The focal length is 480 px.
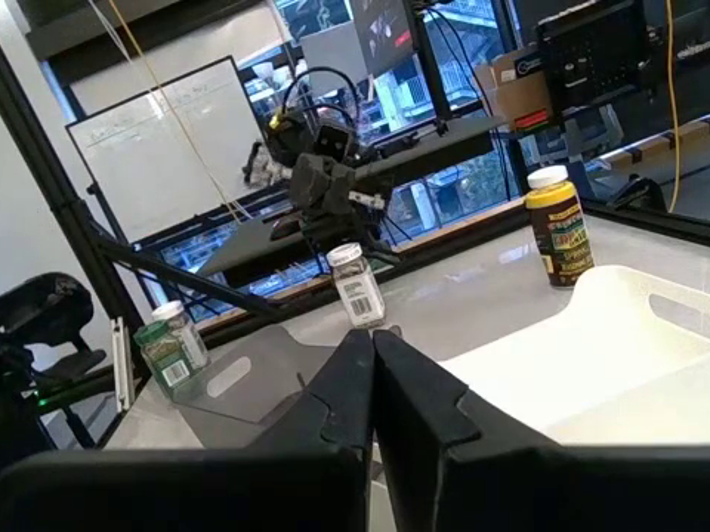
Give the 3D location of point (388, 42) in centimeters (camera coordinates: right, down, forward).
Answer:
(7.6, -52.4, 112.6)

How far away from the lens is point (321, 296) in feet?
2.588

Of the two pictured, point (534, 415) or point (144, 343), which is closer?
point (534, 415)

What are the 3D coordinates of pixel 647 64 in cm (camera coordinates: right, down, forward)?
(130.7, -90.7, 221.5)

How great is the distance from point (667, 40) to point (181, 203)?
278.1cm

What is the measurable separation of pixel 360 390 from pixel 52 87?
11.652 feet

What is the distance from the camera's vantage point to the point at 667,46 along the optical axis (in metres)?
2.278

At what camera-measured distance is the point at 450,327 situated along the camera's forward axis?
55.1 centimetres

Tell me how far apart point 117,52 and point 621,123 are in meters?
3.203

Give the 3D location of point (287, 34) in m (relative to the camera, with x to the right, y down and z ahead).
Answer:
(-0.485, -1.651, 3.398)

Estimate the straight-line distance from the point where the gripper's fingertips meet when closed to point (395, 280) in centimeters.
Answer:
66.7

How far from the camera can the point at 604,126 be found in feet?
9.738

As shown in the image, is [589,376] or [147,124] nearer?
[589,376]

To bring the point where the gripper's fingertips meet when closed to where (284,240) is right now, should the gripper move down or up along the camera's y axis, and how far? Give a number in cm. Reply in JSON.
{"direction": "up", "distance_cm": 6.9}

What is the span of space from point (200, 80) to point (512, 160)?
79.11 inches

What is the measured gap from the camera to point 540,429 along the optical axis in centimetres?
24.2

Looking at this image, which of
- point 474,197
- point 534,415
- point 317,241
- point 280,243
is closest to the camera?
point 534,415

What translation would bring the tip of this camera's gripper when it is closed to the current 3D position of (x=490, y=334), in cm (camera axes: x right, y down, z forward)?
(13.4, 5.2, 39.5)

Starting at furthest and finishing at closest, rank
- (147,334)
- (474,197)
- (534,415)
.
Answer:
(474,197), (147,334), (534,415)

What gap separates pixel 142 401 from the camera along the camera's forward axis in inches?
26.27

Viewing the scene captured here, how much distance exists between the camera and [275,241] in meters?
0.947

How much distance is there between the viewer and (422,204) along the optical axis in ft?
9.406

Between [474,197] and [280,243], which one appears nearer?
[280,243]

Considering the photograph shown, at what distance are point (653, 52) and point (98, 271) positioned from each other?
2.503 m

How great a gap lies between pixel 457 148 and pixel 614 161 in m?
2.560

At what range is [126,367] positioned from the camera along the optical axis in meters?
0.697

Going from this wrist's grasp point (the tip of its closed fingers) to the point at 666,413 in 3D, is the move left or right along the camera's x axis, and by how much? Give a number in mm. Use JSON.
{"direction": "right", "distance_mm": 157}
